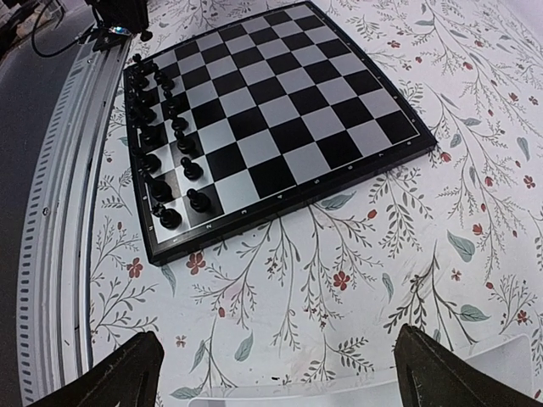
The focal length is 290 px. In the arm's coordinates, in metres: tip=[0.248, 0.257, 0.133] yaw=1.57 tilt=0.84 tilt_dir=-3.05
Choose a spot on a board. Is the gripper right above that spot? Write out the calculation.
Board: at (297, 119)
Where the gripper would land: (293, 330)
Gap right in the image ≈ 0.013 m
Gap up in the image ≈ 0.184 m
Image right, in the arm's axes = (cos(yaw), sin(yaw)) = (cos(1.57), sin(1.57)) = (0.001, 1.000)
Image up, in the arm's axes = (-sin(yaw), cos(yaw)) = (-1.000, 0.001)
Move = gap right × image right + gap up × image up = 0.013 × (0.001, 1.000) + 0.184 × (-1.000, 0.001) = (-0.184, 0.013) m
New position = tip + move = (0.248, 0.257) + (-0.184, 0.013) = (0.064, 0.270) m
Length of the move = √((-0.184)² + 0.013²) = 0.184 m
Lined up (within 0.02 m)? 0.184 ≥ 0.02, so no
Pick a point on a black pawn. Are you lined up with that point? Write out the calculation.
Black pawn: at (200, 203)
Where the gripper would land: (293, 330)
Gap right in the image ≈ -0.072 m
Gap up in the image ≈ 0.103 m
Image right, in the arm's axes = (cos(yaw), sin(yaw)) = (cos(1.57), sin(1.57)) = (0.001, 1.000)
Image up, in the arm's axes = (-sin(yaw), cos(yaw)) = (-1.000, 0.001)
Move = gap right × image right + gap up × image up = -0.072 × (0.001, 1.000) + 0.103 × (-1.000, 0.001) = (-0.103, -0.072) m
New position = tip + move = (0.248, 0.257) + (-0.103, -0.072) = (0.145, 0.185) m
Length of the move = √((-0.103)² + (-0.072)²) = 0.126 m
Lined up (within 0.02 m)? 0.126 ≥ 0.02, so no
